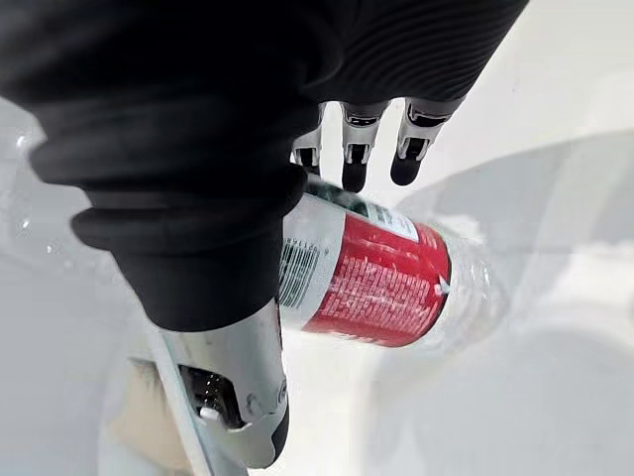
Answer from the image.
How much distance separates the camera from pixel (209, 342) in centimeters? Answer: Roughly 6.5 centimeters.
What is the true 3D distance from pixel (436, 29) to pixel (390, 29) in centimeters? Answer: Roughly 1.1 centimeters.
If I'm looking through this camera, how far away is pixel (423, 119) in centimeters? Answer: Roughly 12.3 centimeters.
